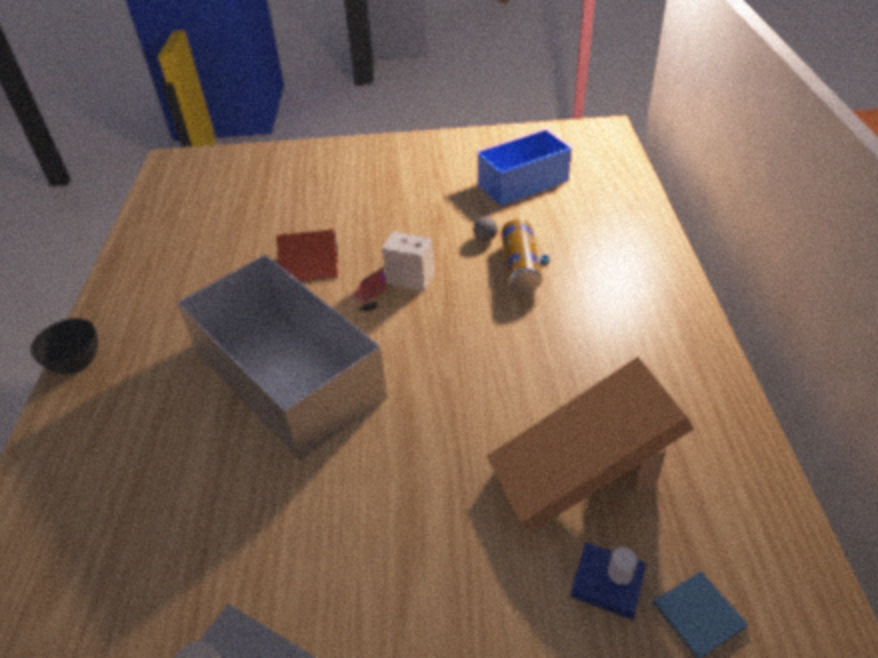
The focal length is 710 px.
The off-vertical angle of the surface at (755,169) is 0°.
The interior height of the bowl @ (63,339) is 43 millimetres.
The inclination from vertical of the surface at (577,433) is 63°.
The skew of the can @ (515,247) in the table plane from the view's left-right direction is 89°.
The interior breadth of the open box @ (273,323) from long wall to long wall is 144 millimetres.
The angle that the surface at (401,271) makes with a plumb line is 0°.
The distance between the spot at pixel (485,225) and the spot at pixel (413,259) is 162 millimetres.
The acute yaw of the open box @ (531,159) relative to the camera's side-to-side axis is 28°.
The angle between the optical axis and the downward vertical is 45°.
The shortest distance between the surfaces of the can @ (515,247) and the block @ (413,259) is 114 millimetres.
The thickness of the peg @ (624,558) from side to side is 25 millimetres.
